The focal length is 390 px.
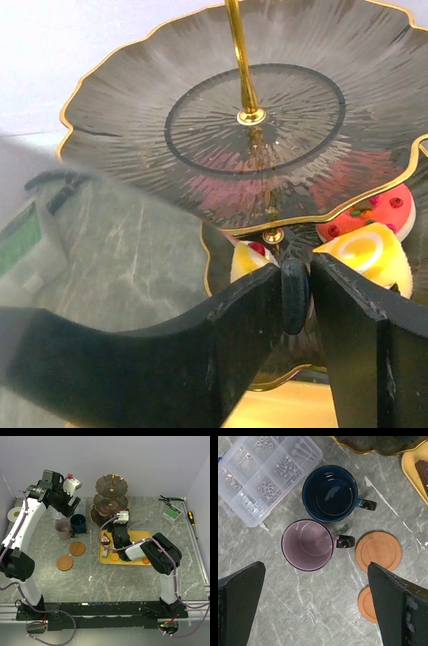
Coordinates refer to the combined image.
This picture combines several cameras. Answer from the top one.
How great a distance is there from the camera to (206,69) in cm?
25.2

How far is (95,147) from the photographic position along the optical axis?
20.0cm

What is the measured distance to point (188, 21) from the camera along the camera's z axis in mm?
258

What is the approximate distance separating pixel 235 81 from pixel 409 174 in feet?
0.459

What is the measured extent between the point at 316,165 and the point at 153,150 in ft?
0.283

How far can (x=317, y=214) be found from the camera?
0.140 meters

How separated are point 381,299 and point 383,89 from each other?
0.146 meters

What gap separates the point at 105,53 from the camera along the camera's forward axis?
41.4 centimetres

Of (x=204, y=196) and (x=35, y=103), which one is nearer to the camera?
(x=204, y=196)

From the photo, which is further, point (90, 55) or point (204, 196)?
point (90, 55)

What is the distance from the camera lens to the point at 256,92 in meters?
0.231

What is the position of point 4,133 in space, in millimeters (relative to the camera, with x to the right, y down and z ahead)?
(-275, -106, 521)

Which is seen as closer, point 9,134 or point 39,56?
point 39,56

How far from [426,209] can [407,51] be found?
111 millimetres

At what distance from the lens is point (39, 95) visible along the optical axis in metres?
0.470

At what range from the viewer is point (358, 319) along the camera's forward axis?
0.080 metres

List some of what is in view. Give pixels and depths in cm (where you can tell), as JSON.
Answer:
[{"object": "small dark disc", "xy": [295, 295]}, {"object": "pink donut", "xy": [377, 209], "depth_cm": 24.8}]

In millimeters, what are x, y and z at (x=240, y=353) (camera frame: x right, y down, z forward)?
(6, 32, 90)
